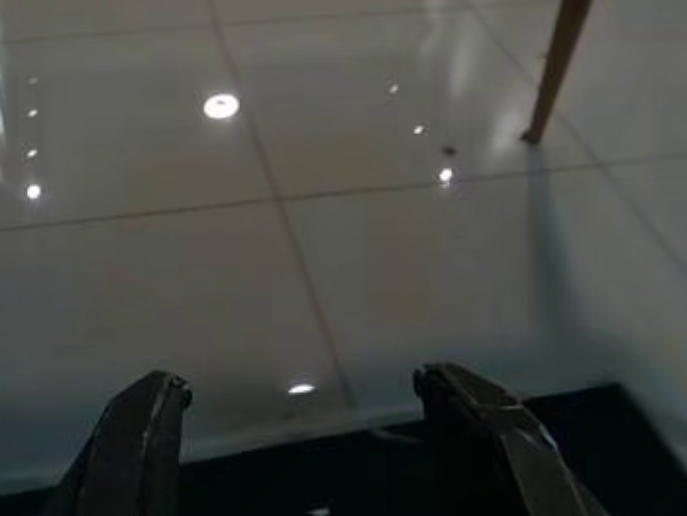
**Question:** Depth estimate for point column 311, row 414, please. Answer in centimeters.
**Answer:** around 100.1cm

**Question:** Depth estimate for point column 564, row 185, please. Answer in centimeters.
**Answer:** around 138.3cm

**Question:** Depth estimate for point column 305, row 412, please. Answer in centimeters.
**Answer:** around 100.3cm

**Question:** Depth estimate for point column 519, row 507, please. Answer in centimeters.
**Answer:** around 8.1cm

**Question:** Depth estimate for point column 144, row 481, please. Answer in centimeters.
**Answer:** around 8.3cm

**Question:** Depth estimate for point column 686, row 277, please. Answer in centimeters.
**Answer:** around 125.2cm

